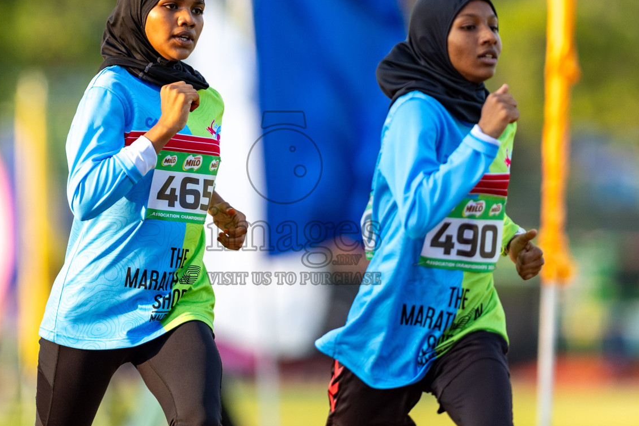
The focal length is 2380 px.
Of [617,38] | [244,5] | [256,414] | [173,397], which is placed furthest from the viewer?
[617,38]

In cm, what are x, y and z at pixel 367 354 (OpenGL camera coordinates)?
(16, -48, -815)

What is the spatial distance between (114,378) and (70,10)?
31.3 m

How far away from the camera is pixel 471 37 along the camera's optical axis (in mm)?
8057

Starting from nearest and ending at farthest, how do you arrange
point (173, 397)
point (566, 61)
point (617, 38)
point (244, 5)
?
1. point (173, 397)
2. point (566, 61)
3. point (244, 5)
4. point (617, 38)

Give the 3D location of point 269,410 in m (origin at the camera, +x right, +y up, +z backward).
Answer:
(-0.71, -2.80, -33.76)

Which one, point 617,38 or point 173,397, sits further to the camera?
point 617,38

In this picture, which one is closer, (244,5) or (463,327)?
(463,327)

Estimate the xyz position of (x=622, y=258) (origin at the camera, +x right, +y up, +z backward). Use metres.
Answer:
(9.32, -1.42, -73.30)

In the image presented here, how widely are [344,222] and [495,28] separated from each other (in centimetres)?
793

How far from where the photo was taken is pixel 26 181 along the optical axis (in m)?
27.7

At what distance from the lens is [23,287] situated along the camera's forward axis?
29094 millimetres

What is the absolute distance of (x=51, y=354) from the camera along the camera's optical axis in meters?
7.76

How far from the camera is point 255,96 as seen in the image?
1915 centimetres

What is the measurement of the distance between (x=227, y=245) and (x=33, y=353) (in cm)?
1798

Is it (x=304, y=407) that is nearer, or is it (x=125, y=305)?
(x=125, y=305)

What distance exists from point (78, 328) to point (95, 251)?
0.26 meters

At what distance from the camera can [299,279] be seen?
73.8ft

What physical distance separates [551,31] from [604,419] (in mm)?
22363

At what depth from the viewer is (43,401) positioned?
775 cm

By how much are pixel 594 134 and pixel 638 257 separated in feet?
16.7

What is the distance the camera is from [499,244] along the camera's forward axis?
820cm

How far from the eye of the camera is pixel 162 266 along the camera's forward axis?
25.5ft
